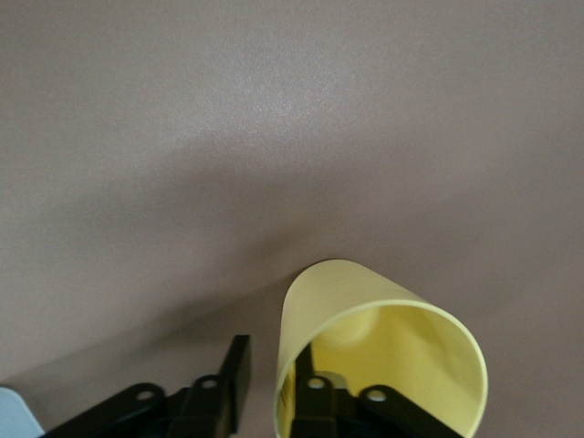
> How far back from the lens is the spot at pixel (340,227) in centimeters? Tell me briefly.
About 19.9 centimetres from the camera.
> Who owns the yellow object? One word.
Unknown
> How far is the spot at pixel (307,400) from me, looking through this camera in centimeters? Tell me briefly.
Somewhere near 10.9 centimetres.
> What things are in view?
A yellow cup, black gripper fingers and part of a light blue object on a plain greyish surface.
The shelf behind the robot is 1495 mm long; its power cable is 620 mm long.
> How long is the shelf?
1495 mm
> What depth does the camera see the cup at (383,338) at in centimeters? Tell me briefly.
Its depth is about 19.3 centimetres.
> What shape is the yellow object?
A hollow, round cylinder
